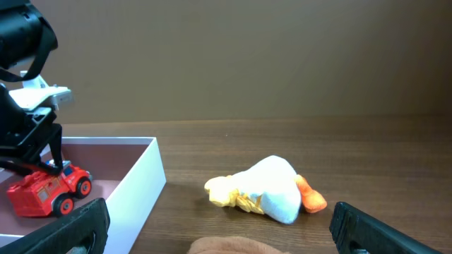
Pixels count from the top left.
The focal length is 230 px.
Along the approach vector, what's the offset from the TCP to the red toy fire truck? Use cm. 17.1 centimeters
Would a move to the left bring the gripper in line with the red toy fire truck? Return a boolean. True
